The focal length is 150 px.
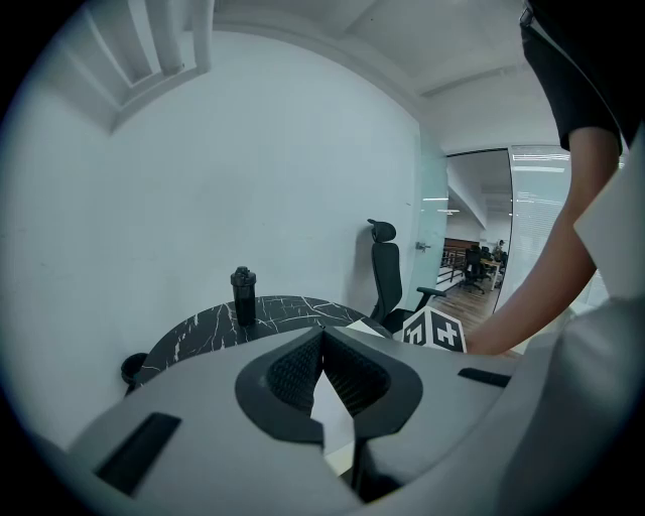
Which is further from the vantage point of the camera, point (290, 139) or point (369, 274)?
point (369, 274)

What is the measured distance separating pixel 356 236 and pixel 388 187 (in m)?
0.578

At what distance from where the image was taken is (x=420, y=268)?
160.7 centimetres

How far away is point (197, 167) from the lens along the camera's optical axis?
0.582m

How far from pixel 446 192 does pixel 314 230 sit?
2.158m

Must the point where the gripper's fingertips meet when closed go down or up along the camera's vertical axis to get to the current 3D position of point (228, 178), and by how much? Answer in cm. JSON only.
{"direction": "up", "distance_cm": 45.9}

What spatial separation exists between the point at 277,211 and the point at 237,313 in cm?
58.7

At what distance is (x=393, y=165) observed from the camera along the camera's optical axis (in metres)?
1.246

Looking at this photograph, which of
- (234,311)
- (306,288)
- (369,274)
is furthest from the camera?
(369,274)

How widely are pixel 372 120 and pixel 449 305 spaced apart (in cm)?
316.4

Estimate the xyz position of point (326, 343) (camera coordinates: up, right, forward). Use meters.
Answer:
(-0.061, 0.001, 0.097)

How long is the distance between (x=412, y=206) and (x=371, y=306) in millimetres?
1154

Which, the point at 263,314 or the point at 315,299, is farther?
the point at 315,299

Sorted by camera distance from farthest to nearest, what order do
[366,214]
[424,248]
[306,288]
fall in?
[424,248]
[366,214]
[306,288]

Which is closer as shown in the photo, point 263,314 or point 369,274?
point 263,314

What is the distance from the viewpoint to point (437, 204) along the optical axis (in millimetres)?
1687

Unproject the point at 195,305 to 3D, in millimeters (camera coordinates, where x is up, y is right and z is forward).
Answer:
(-281, -724, 680)

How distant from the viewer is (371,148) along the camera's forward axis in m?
1.088

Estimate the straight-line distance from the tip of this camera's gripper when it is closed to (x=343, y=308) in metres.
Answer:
0.609

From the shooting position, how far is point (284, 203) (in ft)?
2.779

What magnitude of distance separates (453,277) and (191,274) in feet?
16.633

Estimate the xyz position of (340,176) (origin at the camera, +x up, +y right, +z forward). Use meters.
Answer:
(0.555, 0.110, 0.995)

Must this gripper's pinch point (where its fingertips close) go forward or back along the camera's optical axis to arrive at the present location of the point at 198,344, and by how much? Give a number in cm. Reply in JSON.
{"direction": "forward", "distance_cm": 23.5}

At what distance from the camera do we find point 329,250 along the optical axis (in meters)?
1.053

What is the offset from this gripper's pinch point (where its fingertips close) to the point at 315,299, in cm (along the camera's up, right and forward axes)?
(-17.2, -5.1, 65.1)

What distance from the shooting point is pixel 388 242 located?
1203mm

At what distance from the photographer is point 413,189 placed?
4.753ft
